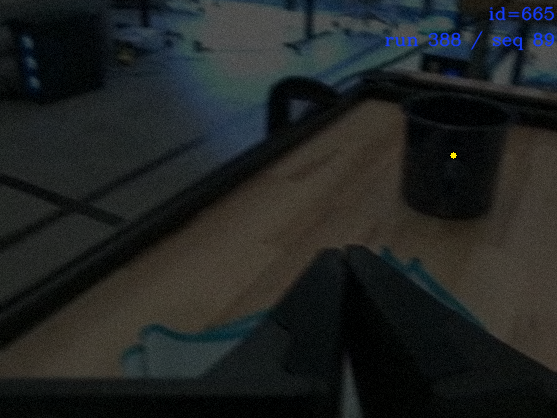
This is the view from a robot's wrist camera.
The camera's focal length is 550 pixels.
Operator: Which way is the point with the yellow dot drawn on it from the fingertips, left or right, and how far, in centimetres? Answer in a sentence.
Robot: With respect to the gripper tips, the lateral displacement of the point with the yellow dot drawn on it is 13.0 cm to the right.
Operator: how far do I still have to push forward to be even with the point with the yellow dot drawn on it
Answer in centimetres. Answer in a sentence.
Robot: Measured along the approach axis, the fingertips are short of the point with the yellow dot drawn on it by 35.1 cm.
